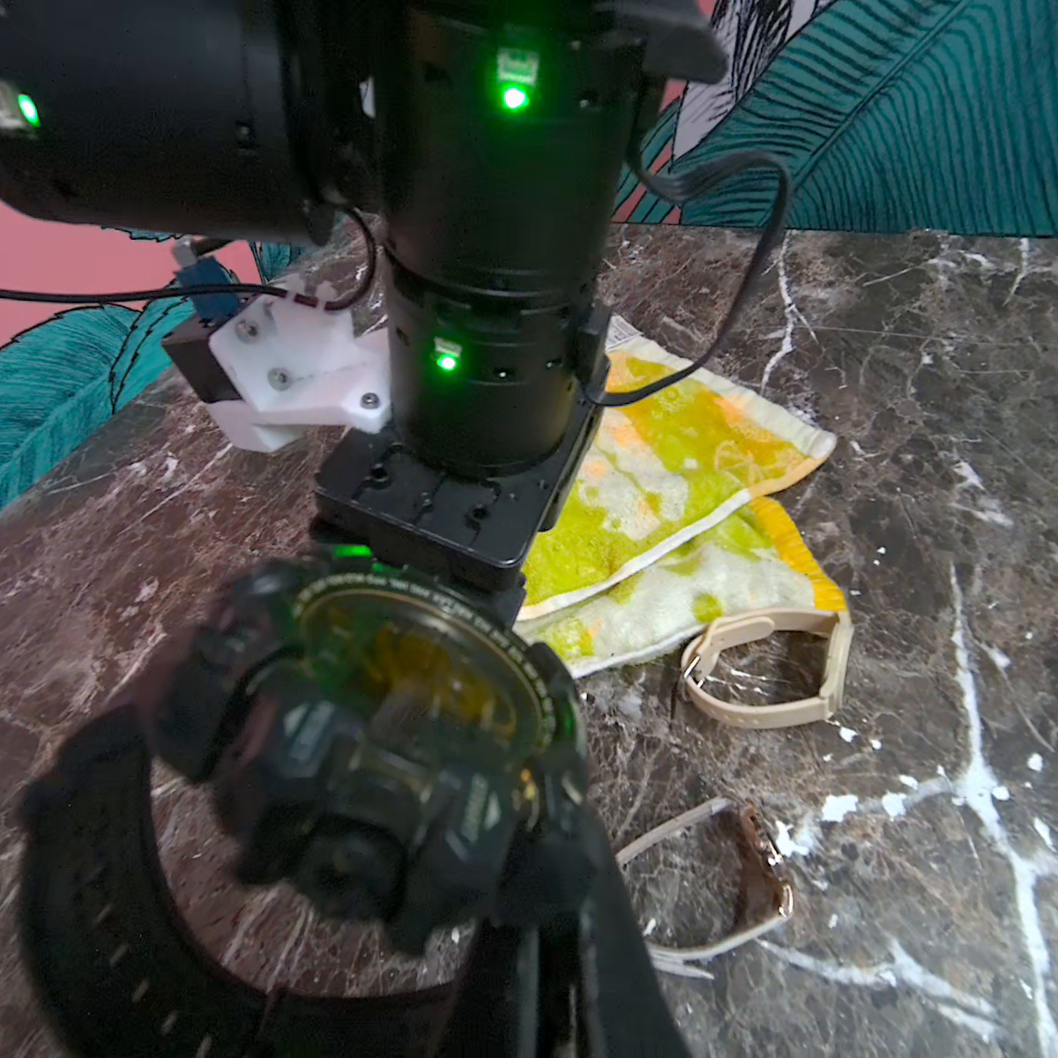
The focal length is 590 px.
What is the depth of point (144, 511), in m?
0.398
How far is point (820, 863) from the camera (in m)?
0.216
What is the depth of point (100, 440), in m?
0.459
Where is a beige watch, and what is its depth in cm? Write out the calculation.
Pixel: (752, 626)
Endpoints: (766, 609), (766, 727)
Apparent size = 727 − 609 = 118 px
Actual size ≈ 5.0 cm
Depth = focal length × actual size / apparent size = 590 × 5.0 / 118 = 25.0 cm
